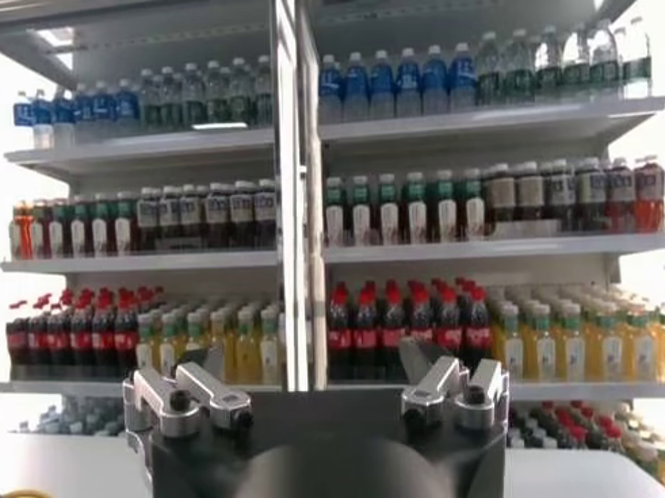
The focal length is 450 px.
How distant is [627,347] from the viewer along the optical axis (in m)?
1.112

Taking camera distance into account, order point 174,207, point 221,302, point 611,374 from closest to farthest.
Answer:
point 611,374 < point 174,207 < point 221,302

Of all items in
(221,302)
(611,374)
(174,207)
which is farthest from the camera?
(221,302)

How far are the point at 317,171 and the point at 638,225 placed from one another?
0.806 meters

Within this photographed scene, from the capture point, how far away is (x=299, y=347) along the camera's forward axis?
42.33 inches

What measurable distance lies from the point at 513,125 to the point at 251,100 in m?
0.724

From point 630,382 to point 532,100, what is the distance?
0.743m

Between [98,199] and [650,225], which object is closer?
[650,225]

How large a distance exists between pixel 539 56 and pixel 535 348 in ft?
2.531

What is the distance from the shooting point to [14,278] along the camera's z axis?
6.435ft

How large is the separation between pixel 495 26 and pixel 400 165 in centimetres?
52.8

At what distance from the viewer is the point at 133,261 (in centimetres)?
123.8

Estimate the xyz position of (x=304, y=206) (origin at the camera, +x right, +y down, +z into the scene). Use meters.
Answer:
(-0.073, -0.106, 1.116)

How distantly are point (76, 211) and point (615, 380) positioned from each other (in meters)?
1.523

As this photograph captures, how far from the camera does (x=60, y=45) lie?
153.9cm

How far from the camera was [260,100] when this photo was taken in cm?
129.5

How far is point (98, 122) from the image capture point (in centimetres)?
133.5

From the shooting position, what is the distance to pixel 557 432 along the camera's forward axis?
116.2cm

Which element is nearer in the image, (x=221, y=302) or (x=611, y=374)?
(x=611, y=374)

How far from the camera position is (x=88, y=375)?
1.253 metres

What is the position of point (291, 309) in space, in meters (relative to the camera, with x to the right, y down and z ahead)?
(-0.099, 0.143, 1.066)

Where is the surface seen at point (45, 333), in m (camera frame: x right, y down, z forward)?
(-0.851, 0.250, 1.264)
